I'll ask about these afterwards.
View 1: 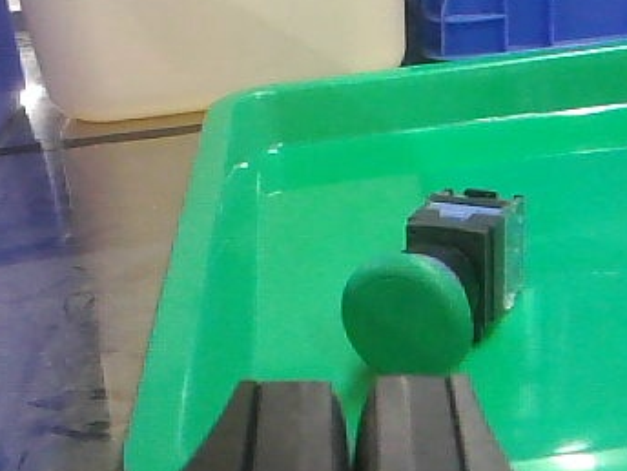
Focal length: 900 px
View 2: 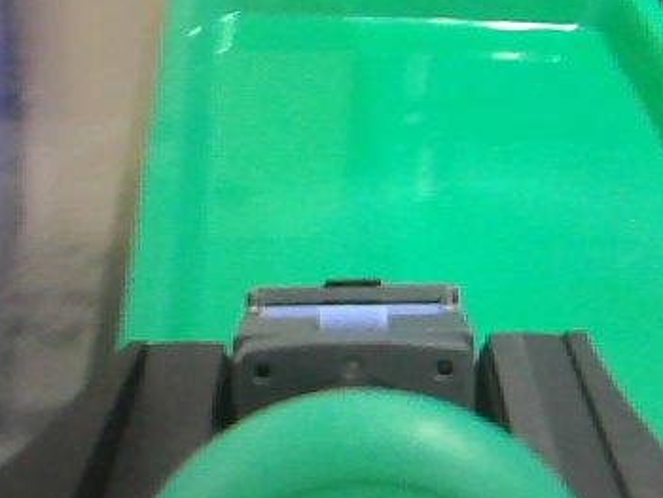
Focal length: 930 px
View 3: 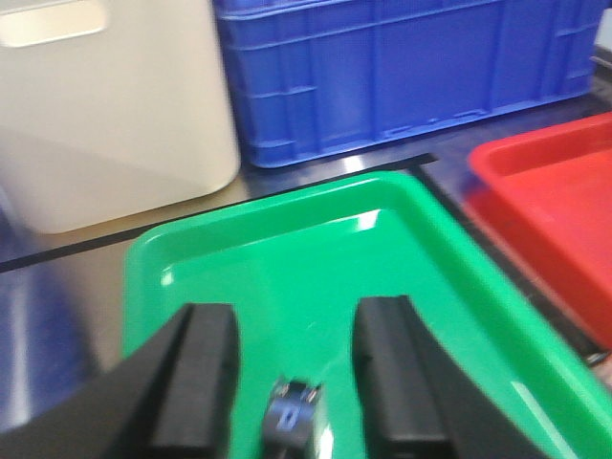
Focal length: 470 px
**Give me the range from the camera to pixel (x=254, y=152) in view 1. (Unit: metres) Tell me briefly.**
0.450 m.

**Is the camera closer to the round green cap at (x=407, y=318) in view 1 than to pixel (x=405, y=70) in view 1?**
yes

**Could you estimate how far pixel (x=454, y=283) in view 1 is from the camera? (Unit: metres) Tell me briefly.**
Roughly 0.248 m from the viewpoint.

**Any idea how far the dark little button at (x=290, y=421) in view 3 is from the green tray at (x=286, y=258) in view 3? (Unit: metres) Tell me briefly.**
I get 0.168 m.

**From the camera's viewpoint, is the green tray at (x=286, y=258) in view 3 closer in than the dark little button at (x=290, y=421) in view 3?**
no

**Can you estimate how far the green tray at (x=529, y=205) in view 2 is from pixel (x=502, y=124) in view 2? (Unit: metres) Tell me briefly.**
About 0.061 m.

